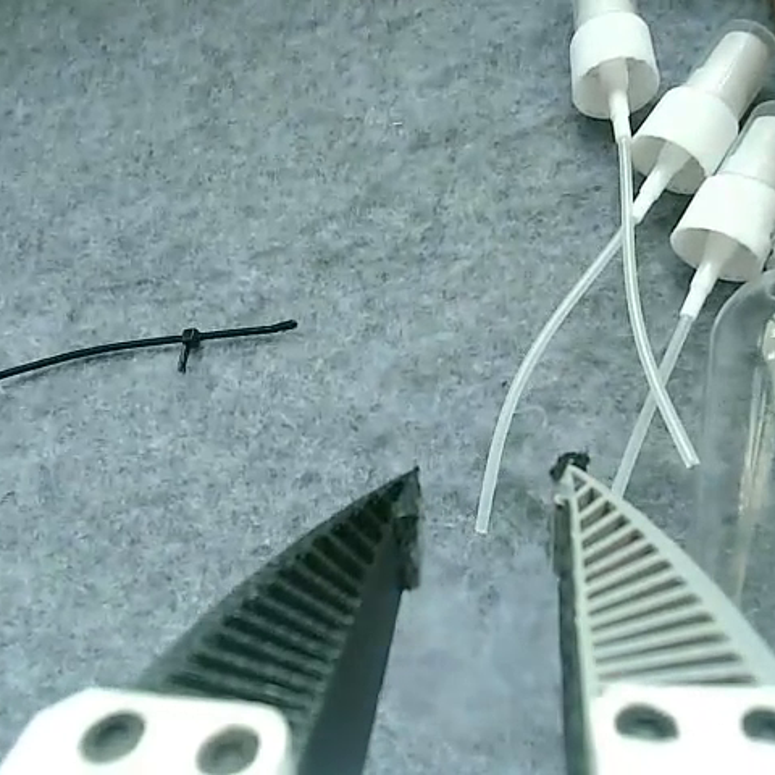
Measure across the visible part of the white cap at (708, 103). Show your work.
Physical span ≈ 1.8 cm
Edge pixels: (683, 85), (739, 126)
Apparent span = √((739 - 683)² + (126 - 85)²) = 69 px
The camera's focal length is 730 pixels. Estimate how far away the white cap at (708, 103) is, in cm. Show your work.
Distance from the camera = focal length × physical span / apparent span = 730 × 1.8 / 69 = 19.0 cm
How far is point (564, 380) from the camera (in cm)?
19.3
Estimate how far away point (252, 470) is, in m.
0.21
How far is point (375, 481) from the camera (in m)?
0.20
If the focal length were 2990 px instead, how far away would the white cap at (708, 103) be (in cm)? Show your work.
Distance from the camera = focal length × physical span / apparent span = 2990 × 1.8 / 69 = 78.0 cm
